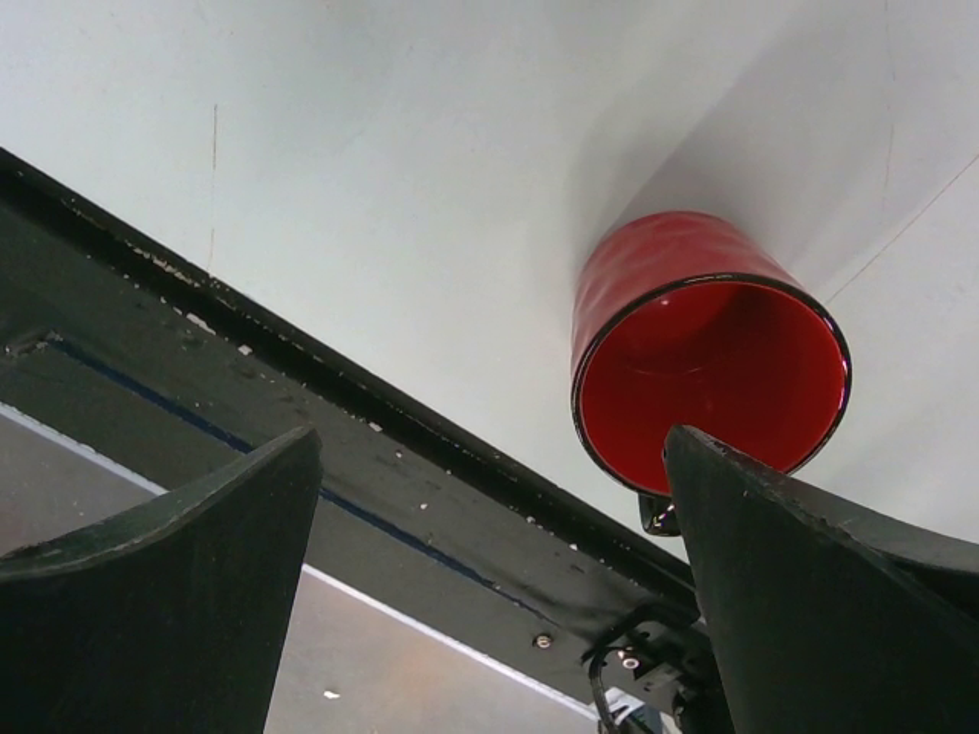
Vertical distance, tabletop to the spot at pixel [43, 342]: 0.0 centimeters
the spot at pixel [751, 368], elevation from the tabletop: 3.4 centimeters
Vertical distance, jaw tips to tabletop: 13.3 centimeters
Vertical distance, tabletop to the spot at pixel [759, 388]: 4.6 centimeters
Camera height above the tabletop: 25.3 centimeters
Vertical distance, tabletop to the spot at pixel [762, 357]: 3.7 centimeters
